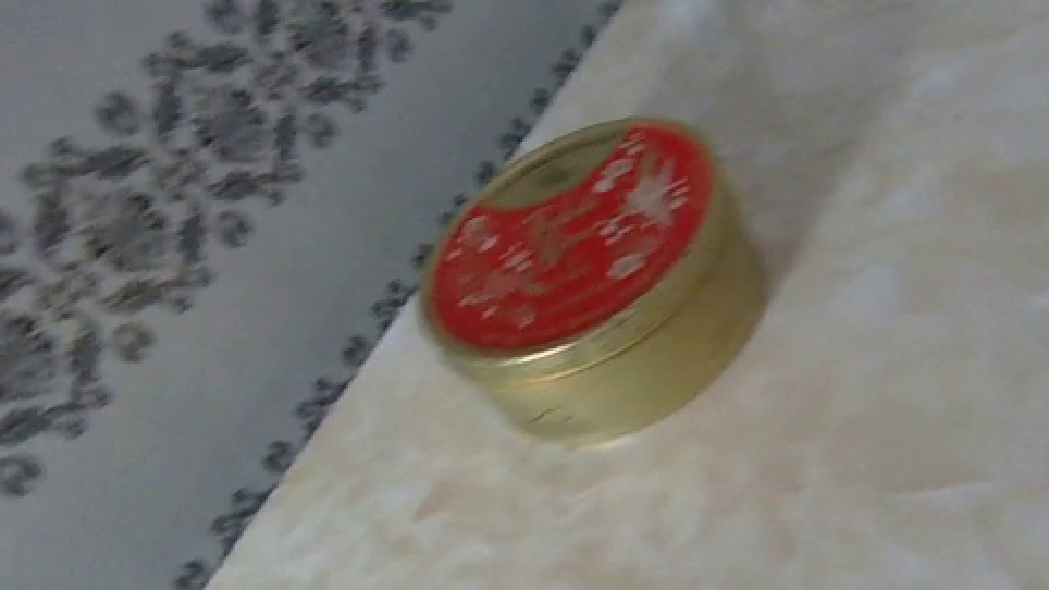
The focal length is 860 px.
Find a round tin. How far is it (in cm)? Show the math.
Location: (586, 271)
Opposite edges: (488, 395), (716, 168)
Size in the image = sqrt((716 - 488)**2 + (395 - 168)**2) = 322 px
Actual size ~ 8.8 cm
Depth = focal length * actual size / size in the image = 860 * 8.8 / 322 = 23.5 cm
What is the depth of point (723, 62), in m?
0.344
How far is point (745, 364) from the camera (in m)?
0.240
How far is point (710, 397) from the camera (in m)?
0.239
